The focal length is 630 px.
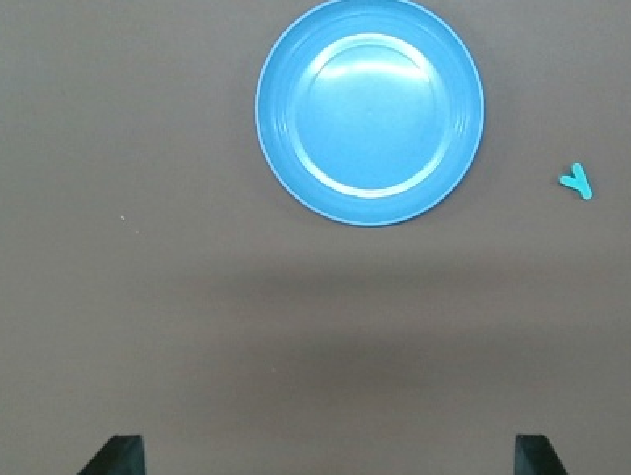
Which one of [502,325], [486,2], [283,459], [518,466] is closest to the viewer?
[518,466]

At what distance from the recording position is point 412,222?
22.45 inches

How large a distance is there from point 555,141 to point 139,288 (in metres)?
0.411

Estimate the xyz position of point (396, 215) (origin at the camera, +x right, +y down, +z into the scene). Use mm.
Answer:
(72, -20, 551)

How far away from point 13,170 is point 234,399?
0.986 feet

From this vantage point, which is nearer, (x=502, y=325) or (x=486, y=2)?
(x=486, y=2)

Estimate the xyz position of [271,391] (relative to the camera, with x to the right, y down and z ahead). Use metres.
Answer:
(-0.041, 0.148, 0.614)

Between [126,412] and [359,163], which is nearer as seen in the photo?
[359,163]

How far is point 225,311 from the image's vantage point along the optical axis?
606mm

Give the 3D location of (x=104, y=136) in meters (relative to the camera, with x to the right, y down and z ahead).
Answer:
(-0.194, -0.094, 0.592)

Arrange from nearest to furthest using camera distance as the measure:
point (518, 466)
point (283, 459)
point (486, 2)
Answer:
point (518, 466) → point (486, 2) → point (283, 459)

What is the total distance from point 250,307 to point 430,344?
0.567ft

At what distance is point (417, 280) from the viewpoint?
57.9 centimetres

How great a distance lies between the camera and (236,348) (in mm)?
611

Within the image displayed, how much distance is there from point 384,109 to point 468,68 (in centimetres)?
8.1

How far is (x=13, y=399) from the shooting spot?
0.648 metres

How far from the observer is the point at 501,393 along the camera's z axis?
1.925 ft

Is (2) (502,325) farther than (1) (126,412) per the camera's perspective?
No

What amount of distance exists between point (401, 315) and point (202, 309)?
18.8cm

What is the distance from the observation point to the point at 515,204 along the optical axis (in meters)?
0.556

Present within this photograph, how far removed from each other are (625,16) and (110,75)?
463 mm

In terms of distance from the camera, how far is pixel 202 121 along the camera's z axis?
0.578m

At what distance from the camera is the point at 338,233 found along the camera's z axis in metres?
0.581
